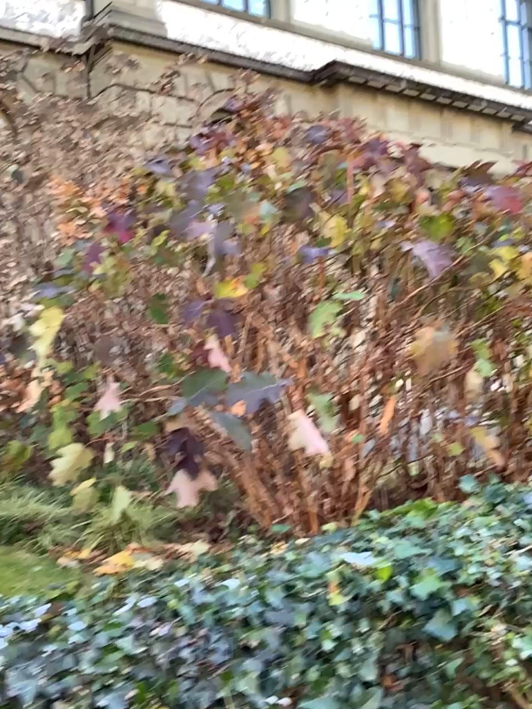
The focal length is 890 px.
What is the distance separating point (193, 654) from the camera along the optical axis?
1.92m

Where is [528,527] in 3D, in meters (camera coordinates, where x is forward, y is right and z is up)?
(2.45, 0.74, -0.49)

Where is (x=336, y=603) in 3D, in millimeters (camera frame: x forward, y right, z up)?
(2109, 169, -597)

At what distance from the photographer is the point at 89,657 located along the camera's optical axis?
1807 mm

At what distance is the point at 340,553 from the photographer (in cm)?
232

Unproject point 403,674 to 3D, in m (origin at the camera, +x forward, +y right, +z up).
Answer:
(2.04, 0.32, -0.75)

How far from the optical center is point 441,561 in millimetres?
2240

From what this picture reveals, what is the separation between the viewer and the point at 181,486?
2817 mm

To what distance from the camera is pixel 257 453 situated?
3.21 metres

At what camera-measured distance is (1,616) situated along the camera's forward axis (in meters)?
1.97

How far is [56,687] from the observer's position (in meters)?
1.70

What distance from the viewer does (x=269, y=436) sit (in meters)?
3.25
